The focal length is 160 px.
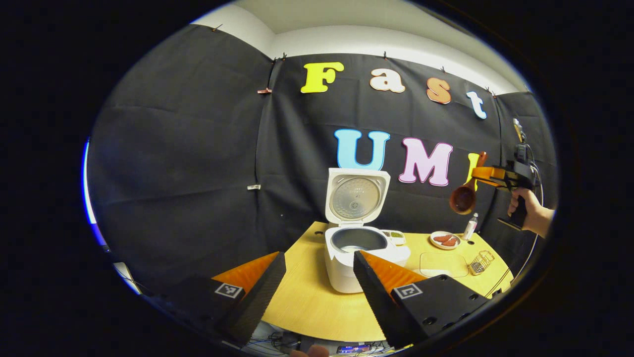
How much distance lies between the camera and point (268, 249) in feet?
3.500

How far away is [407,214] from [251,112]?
1237 millimetres

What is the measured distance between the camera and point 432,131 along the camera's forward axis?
0.746 metres

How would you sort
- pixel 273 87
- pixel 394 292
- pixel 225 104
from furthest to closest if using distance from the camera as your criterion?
pixel 273 87 → pixel 225 104 → pixel 394 292

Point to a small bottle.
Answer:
(470,226)

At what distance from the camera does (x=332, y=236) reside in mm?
537

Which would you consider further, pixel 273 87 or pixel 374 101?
pixel 273 87

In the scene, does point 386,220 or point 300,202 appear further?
point 300,202

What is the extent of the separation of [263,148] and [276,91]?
1.616ft

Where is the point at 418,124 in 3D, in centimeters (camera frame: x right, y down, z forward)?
(62.3, -40.0, 76.9)

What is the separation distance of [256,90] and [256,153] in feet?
1.627

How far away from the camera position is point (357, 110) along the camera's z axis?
869mm

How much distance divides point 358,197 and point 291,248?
15.82 inches

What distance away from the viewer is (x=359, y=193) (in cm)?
58.6

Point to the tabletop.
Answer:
(307, 302)

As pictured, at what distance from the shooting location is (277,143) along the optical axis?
100.2 cm

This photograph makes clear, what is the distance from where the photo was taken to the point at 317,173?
0.988 meters

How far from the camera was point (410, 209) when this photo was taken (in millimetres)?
864

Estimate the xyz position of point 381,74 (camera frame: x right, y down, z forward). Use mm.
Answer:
(435, -826, 770)
